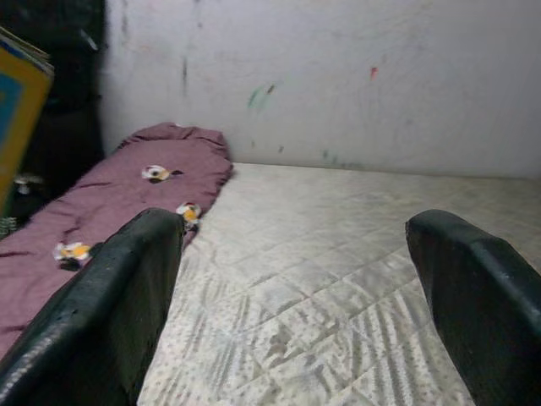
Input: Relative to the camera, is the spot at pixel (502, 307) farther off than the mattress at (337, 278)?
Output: No.
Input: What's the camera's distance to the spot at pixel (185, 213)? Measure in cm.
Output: Close to 96.2 cm.
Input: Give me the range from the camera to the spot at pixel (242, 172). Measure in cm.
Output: Close to 133.1 cm.
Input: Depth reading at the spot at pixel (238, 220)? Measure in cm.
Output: Close to 100.7 cm.
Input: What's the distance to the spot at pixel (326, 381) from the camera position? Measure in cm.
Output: 55.0 cm from the camera.
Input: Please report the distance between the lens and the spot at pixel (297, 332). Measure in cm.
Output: The depth is 63.9 cm.
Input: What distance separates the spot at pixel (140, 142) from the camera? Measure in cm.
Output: It's 134.1 cm away.
